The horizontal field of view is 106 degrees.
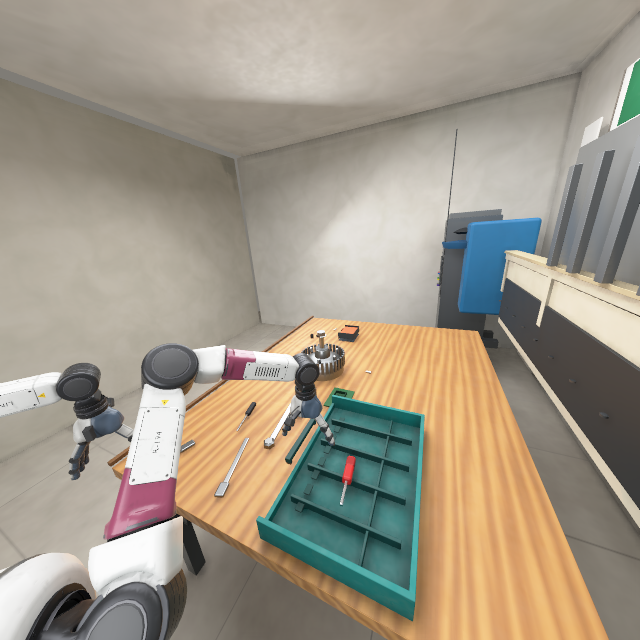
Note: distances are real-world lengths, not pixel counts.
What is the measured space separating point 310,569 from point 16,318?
9.458ft

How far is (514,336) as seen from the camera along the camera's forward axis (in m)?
1.748

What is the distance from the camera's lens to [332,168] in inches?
132.33

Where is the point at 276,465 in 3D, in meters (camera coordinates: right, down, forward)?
(-0.168, 0.561, 0.927)

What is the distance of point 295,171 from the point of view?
358.1 centimetres

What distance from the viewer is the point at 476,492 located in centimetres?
78.5

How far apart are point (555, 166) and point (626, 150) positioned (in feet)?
7.474

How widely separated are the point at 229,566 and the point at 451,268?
2.879 meters

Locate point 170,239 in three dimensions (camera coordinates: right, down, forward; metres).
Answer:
(-1.913, -1.030, 3.077)

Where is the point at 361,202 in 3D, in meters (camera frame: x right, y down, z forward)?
(0.578, -1.638, 3.352)

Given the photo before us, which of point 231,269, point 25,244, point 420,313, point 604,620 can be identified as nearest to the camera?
point 604,620

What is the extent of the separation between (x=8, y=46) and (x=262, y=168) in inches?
100.80

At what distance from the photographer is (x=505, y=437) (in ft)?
3.214

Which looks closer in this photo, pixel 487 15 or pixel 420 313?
pixel 487 15

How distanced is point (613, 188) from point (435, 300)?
2497 millimetres

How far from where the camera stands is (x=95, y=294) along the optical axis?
242.7 centimetres

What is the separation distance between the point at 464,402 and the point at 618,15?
283.2 centimetres

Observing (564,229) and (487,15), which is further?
(487,15)

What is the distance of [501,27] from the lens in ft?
5.458

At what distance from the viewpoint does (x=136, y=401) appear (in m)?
2.627

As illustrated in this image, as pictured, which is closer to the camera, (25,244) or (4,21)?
(4,21)

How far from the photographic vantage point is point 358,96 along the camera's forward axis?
2.382 meters

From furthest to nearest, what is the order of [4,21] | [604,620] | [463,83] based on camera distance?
[463,83], [4,21], [604,620]
